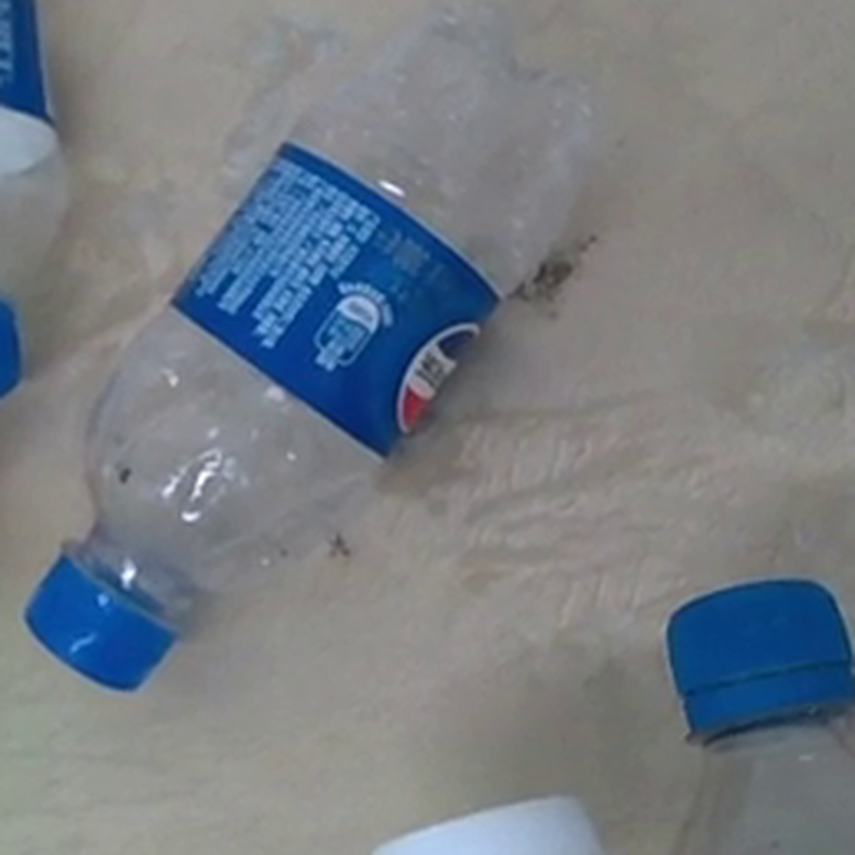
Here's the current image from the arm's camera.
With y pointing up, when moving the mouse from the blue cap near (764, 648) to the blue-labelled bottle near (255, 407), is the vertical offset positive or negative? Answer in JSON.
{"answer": "positive"}

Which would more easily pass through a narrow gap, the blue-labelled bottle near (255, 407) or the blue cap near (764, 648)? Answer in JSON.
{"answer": "the blue cap"}

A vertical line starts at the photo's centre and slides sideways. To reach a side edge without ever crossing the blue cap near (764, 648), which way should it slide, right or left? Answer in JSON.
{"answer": "left"}

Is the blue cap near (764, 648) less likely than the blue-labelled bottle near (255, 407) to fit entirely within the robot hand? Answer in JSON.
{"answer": "no"}

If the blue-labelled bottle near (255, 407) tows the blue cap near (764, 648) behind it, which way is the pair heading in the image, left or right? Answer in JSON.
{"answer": "left"}

